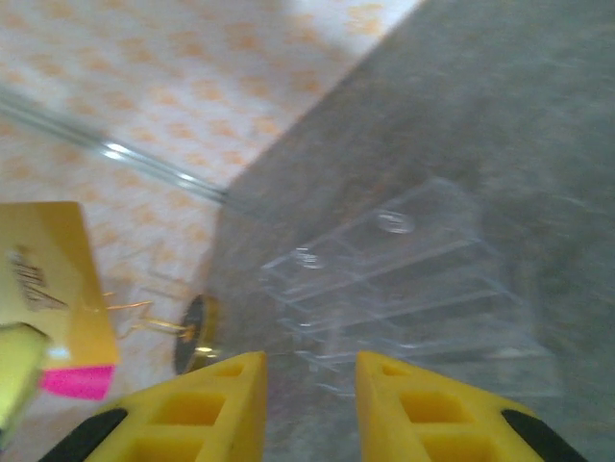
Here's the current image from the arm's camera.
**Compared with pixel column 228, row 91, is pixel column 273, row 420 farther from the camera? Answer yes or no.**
No

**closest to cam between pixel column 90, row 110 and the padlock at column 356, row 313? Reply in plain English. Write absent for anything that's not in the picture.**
absent

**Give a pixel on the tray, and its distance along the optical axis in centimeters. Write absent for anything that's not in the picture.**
column 403, row 280, 27.2 cm

